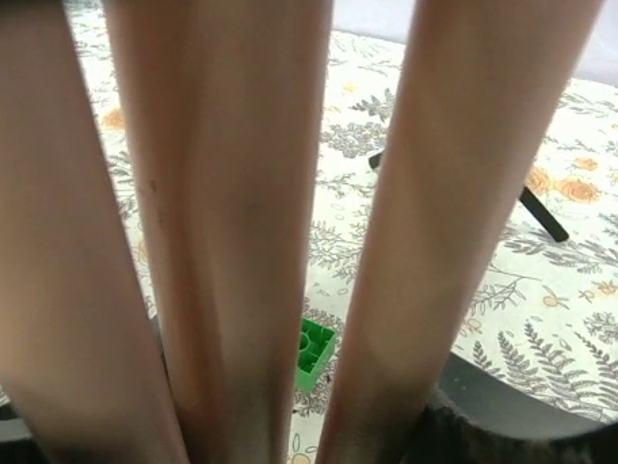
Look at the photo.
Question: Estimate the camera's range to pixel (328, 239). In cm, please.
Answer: About 43.0 cm.

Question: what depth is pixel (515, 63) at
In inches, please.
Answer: About 2.0 in.

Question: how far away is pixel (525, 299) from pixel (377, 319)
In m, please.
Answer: About 0.350 m.

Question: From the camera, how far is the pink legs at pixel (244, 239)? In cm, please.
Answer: About 5.9 cm.

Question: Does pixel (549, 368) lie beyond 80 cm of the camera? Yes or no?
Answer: No.

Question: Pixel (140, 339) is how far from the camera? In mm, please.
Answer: About 57 mm.

